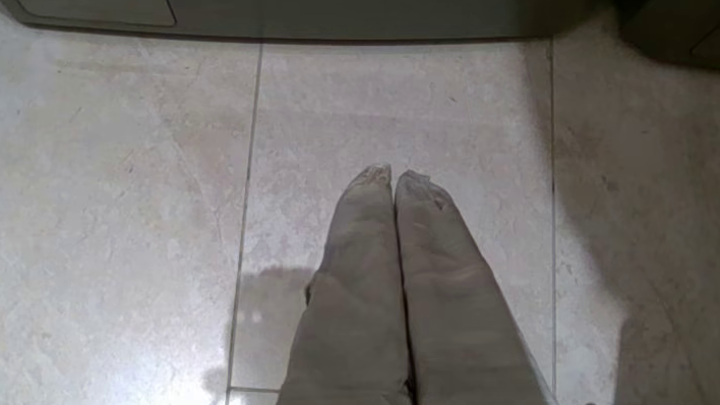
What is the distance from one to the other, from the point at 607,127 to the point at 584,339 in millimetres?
236

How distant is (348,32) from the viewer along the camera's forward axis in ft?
2.374

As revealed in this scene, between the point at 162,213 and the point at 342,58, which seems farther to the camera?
the point at 342,58

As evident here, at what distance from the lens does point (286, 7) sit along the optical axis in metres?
0.677

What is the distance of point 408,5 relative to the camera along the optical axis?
0.678 metres

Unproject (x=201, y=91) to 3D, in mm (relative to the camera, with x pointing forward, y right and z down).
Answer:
(740, -176, -123)

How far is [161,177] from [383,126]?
0.248 m

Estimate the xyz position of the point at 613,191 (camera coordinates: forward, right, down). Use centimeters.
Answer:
(73.7, 27.4, -1.1)

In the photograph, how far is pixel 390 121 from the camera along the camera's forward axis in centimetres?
74.4

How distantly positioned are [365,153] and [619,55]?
31.2 cm

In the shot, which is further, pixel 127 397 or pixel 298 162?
pixel 298 162

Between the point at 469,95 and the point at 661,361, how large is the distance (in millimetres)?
347

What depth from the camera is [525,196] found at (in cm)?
73.1

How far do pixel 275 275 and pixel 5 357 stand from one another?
0.287 metres

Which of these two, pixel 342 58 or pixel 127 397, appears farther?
pixel 342 58

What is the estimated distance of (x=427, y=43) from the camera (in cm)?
76.7

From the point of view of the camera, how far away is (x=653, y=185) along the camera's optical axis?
740 millimetres

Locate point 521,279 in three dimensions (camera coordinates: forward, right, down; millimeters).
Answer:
(708, 168, 81)

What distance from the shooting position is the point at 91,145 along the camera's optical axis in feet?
2.350

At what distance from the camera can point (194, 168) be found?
0.719m

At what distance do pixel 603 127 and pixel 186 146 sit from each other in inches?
18.07
